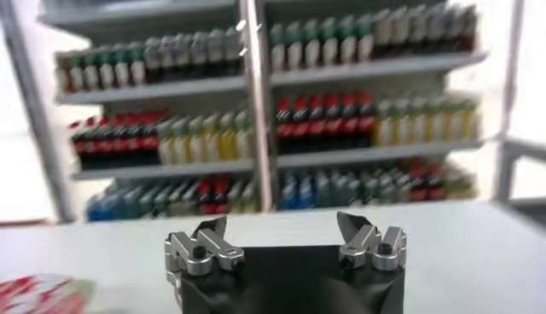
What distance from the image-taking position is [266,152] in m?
1.160

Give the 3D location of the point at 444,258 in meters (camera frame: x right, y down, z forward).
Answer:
(0.226, 0.131, 0.377)

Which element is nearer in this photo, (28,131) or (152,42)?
(152,42)

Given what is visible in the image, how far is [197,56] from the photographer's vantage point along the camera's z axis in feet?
3.966

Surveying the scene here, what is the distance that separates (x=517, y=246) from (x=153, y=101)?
1583 millimetres

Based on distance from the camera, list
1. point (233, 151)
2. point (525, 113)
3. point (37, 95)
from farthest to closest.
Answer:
point (37, 95) → point (525, 113) → point (233, 151)

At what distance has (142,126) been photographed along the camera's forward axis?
127.1 centimetres

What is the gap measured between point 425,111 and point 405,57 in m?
0.239

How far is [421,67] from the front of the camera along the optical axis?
1.140 meters

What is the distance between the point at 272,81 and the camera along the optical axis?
1.181 meters

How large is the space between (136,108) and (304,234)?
142.7 cm

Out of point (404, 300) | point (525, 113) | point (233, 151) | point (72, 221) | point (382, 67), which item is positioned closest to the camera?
point (404, 300)

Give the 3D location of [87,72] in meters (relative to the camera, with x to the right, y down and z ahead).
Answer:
(-0.836, -0.386, 1.240)

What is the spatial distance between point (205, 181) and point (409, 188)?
0.946 meters

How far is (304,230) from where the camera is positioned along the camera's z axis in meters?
0.477

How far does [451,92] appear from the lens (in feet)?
4.255

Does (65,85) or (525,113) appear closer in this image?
(65,85)

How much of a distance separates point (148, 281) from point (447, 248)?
0.421 metres

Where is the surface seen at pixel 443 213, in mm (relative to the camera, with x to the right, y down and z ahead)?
(292, 93, 491)

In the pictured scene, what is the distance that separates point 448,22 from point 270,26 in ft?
2.459

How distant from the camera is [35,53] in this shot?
1.843m

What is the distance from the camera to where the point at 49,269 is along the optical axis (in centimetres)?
43.8

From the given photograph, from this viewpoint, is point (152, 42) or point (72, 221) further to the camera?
point (72, 221)
